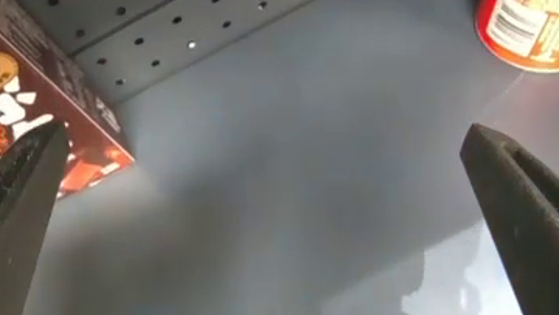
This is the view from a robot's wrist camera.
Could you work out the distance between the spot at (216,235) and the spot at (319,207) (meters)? 0.056 m
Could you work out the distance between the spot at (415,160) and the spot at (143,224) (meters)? 0.149 m
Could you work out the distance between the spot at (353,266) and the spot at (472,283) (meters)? 0.054 m
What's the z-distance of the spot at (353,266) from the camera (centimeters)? 25.4 cm
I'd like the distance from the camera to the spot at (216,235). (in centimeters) 27.0 cm
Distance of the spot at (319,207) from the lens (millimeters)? 268 mm
